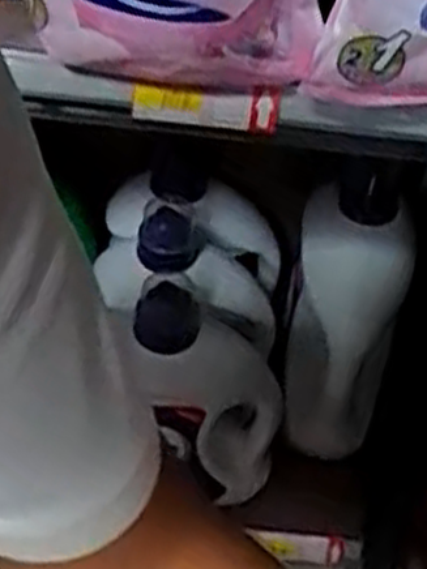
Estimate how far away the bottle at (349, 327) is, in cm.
109.3
